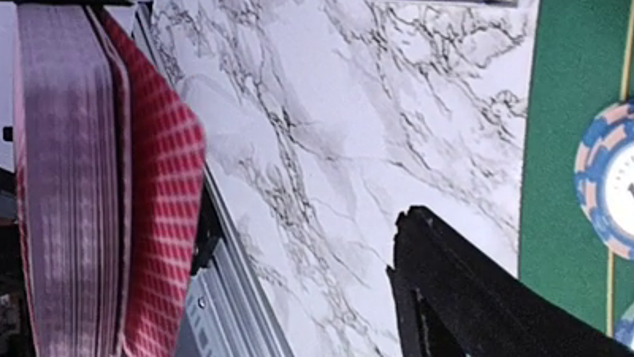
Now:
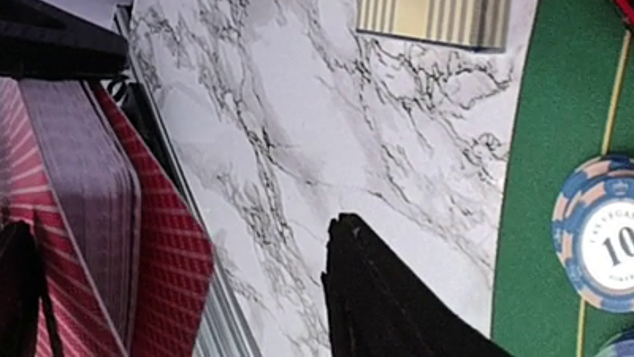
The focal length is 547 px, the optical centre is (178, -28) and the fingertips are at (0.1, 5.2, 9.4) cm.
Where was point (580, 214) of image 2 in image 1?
[602, 161]
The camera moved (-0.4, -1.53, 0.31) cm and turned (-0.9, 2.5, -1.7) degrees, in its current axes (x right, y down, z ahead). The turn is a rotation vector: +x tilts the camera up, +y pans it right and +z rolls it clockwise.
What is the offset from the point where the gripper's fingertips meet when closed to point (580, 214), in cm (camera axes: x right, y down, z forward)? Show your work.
In image 1: (602, 161)
Lens distortion: too large to triangulate
Depth by eye ≈ 11.6 cm
Right of the camera ≈ 11.5 cm
Down from the camera ≈ 6.9 cm
From the fingertips = (right, down, depth) - fingertips = (11.5, 6.9, 11.6) - (0.1, 5.2, 9.4) = (11.4, 1.7, 2.2) cm
Between the fingers? no
